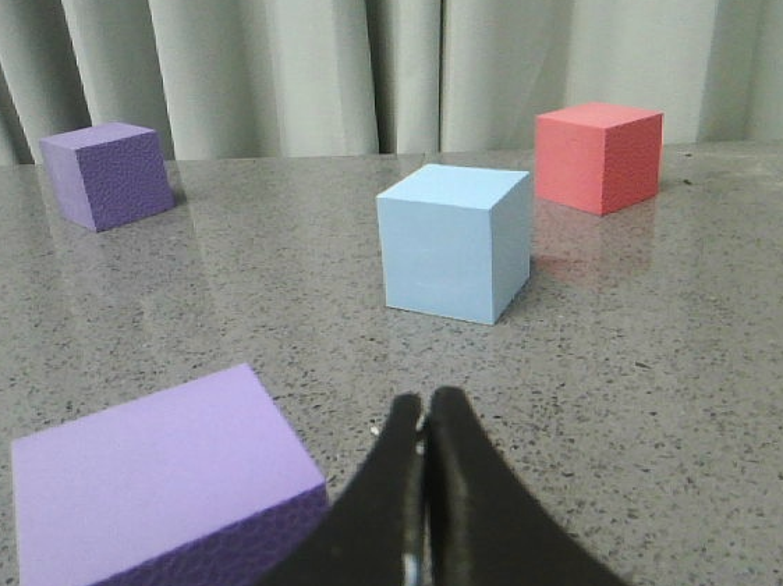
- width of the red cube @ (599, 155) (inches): 3
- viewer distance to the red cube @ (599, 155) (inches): 18
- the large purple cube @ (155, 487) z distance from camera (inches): 6
